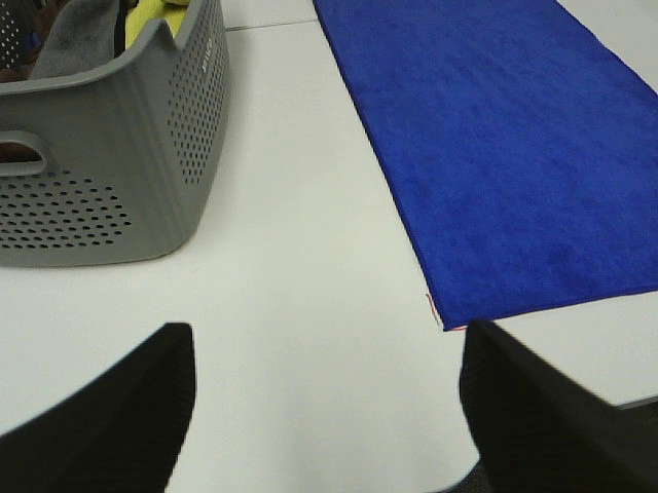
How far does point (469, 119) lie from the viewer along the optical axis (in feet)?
1.838

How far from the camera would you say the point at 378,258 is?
0.446 meters

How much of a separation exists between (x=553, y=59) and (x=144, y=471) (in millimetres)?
668

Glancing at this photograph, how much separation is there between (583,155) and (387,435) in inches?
13.82

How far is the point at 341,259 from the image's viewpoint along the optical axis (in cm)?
44.6

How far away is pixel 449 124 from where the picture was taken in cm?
55.5

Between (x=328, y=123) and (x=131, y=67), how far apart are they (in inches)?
10.65

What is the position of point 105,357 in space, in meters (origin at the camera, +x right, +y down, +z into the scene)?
(-0.170, 0.103, 0.393)

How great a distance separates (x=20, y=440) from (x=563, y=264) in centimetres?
44.0

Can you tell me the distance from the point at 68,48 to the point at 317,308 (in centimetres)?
36.0

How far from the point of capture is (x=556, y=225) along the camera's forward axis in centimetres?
46.3

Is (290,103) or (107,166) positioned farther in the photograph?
(290,103)

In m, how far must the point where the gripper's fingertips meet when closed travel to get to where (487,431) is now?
0.038

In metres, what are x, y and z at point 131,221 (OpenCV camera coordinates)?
(-0.154, -0.002, 0.402)

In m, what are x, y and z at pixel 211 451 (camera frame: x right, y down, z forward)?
(-0.078, 0.154, 0.346)

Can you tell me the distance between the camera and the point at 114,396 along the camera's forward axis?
0.084 meters

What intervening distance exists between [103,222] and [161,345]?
331mm

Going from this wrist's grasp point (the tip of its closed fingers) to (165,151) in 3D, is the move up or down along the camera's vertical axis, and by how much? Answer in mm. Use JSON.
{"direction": "up", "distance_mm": 86}

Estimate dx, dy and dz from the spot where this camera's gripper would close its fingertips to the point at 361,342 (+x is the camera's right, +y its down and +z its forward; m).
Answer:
(0.027, 0.060, 0.274)

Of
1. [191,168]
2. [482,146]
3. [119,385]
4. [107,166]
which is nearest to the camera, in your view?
[119,385]

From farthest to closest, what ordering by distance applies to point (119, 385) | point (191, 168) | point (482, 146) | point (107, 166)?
point (482, 146) → point (191, 168) → point (107, 166) → point (119, 385)

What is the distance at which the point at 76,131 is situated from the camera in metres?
0.330

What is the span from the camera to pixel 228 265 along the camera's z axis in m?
0.445

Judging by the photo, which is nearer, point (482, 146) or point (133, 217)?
point (133, 217)

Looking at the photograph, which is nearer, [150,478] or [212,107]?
[150,478]

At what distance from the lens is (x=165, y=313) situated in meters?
0.416

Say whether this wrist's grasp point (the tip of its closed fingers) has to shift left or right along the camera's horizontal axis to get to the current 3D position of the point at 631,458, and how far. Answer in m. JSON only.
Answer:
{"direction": "right", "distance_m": 0.040}
